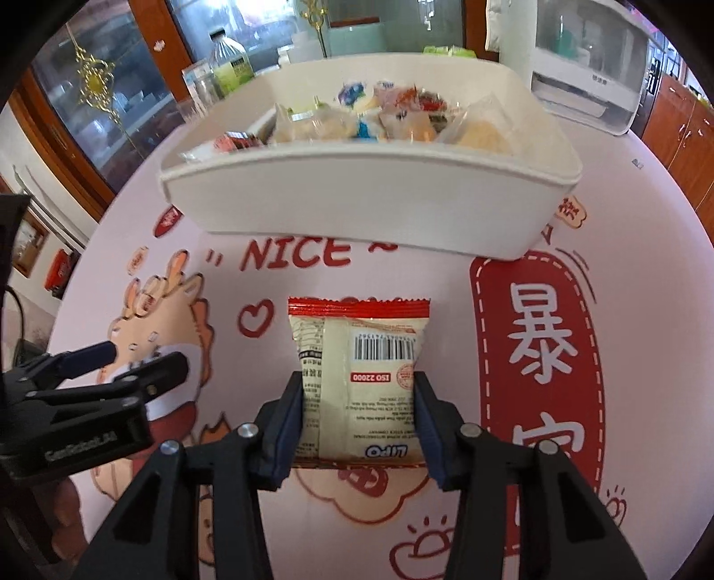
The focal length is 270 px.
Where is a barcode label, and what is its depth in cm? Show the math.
Pixel: (370, 347)
Edges: (354, 346), (414, 347)
Size in pixels = √((414 - 354)² + (347 - 346)²) = 60 px
Real size ≈ 2.6 cm
Depth = focal length · real size / size in pixels = 270 · 2.6 / 60 = 11.7 cm
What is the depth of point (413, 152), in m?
0.109
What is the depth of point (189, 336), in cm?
18.5
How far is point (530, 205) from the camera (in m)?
0.116
